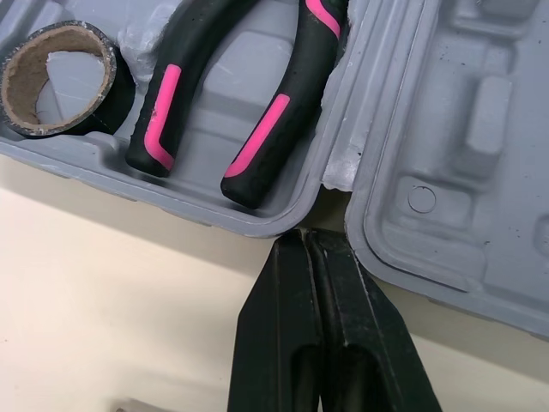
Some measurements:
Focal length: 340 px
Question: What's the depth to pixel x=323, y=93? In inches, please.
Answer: Approx. 3.8 inches.

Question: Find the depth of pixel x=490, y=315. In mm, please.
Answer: Approx. 74 millimeters.

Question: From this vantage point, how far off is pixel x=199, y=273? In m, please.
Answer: Approx. 0.100 meters.

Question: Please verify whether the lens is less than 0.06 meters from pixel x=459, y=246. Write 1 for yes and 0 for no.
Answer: 0

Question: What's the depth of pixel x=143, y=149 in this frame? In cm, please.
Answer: Approx. 9.3 centimeters.

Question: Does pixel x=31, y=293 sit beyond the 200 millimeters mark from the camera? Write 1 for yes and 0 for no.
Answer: 0

